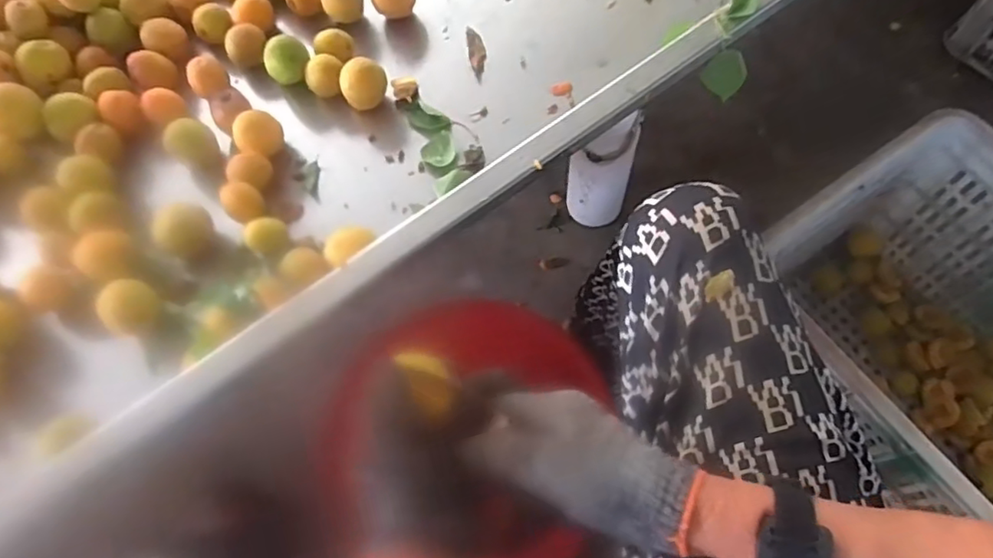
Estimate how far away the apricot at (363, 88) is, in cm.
55.2
